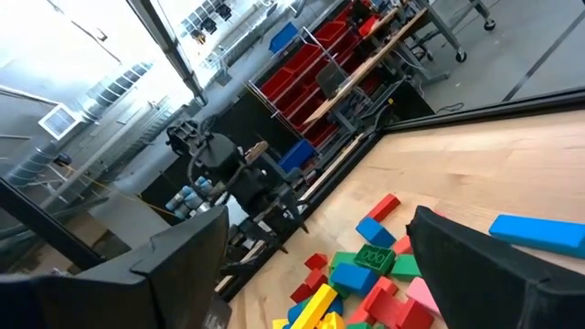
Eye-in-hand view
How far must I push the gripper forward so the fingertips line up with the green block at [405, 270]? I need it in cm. 18.0cm
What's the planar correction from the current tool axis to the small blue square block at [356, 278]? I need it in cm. 6.8cm to the right, 20.7cm down
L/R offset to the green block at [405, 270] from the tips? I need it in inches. 4.6in to the right
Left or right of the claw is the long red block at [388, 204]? Right
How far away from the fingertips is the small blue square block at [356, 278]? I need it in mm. 298mm
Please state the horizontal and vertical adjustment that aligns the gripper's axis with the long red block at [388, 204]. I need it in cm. 14.4cm to the right, 17.2cm down
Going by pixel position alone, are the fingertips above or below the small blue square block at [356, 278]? Above
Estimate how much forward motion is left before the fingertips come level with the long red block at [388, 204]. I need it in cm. 33.5cm
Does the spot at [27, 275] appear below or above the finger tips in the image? Below
